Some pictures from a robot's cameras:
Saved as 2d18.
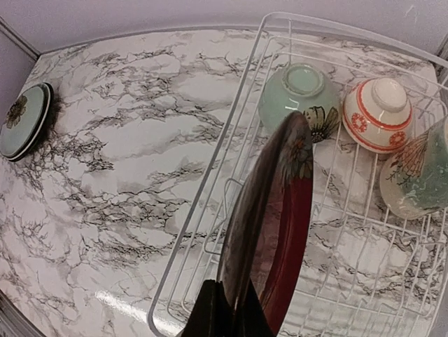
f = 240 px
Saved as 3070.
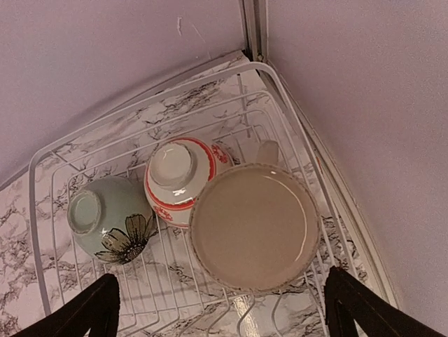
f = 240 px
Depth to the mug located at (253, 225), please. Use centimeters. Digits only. 12.6
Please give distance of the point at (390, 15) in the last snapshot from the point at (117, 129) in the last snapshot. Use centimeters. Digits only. 38.5
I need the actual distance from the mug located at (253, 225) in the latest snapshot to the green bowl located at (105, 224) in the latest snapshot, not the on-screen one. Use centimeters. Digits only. 18.3
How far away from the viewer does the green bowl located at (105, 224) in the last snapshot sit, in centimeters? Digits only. 23.7
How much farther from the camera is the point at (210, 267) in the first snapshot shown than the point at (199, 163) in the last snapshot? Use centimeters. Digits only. 6.3
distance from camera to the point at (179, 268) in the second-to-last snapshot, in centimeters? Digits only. 31.6
